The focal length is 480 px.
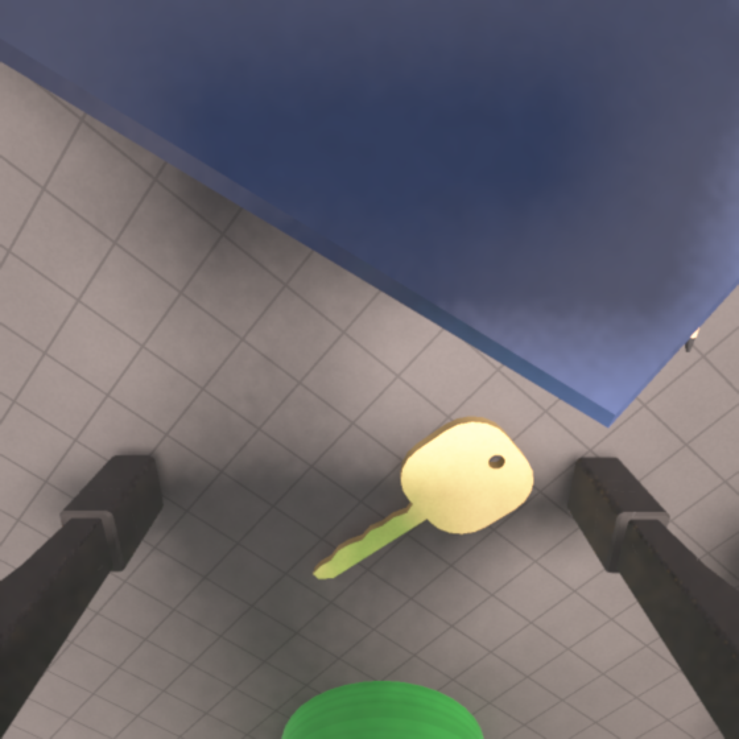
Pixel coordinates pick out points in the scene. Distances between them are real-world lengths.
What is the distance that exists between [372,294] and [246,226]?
0.093 feet

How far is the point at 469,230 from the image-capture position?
2.8 cm

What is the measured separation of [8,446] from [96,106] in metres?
0.12

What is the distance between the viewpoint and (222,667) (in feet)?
0.46

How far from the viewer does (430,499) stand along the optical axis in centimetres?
11.3

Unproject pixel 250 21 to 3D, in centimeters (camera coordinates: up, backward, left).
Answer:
(1.8, -2.4, 0.6)

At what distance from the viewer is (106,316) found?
101 mm

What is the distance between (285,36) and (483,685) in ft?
0.55

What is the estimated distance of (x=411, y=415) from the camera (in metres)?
0.11

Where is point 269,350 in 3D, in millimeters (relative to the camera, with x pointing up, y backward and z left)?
(4, -103, 22)

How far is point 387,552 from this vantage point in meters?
0.12

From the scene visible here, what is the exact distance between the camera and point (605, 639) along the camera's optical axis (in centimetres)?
13.4

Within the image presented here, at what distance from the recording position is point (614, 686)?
0.14 m

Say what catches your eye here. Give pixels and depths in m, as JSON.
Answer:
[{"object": "key", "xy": [448, 487], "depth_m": 0.112}]
